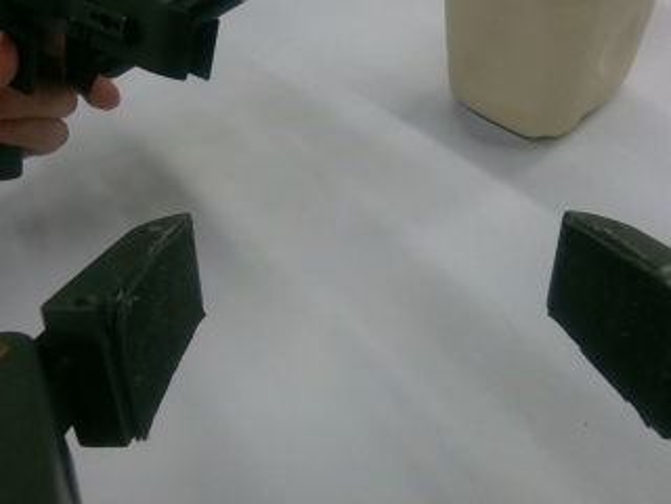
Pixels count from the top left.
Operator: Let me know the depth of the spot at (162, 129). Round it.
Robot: 34 cm
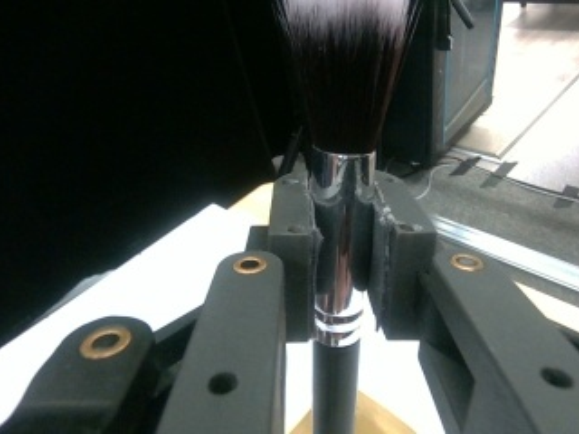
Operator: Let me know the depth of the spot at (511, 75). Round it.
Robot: 219 cm
